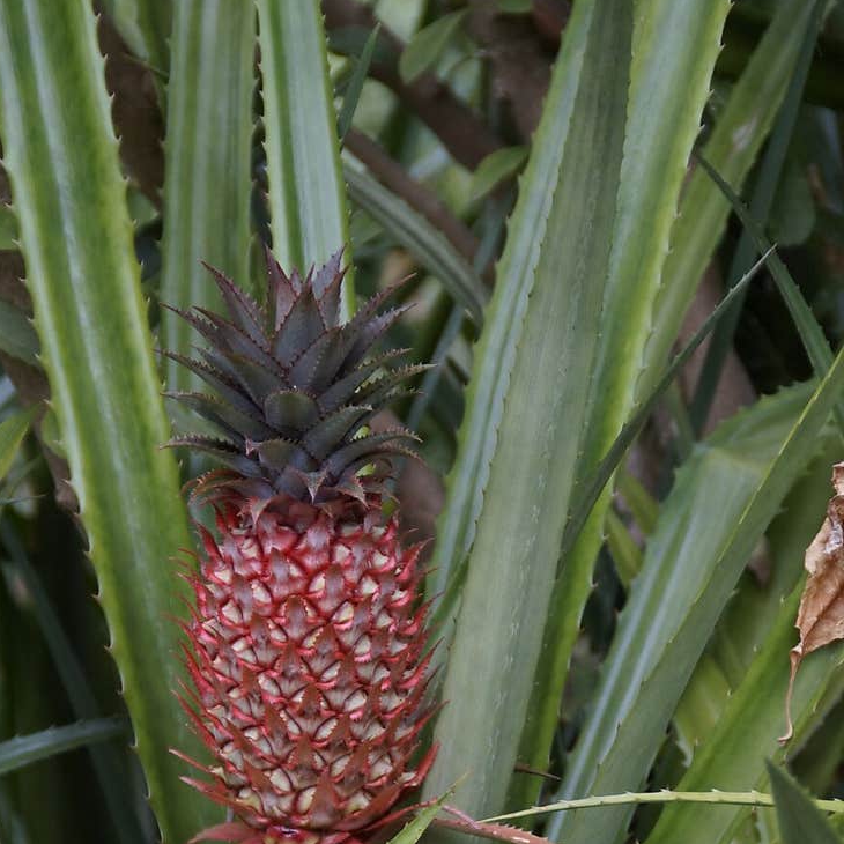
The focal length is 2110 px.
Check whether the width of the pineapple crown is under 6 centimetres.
No
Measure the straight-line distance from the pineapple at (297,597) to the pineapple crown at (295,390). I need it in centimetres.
8.5 centimetres
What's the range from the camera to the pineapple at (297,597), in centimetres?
86.0 centimetres
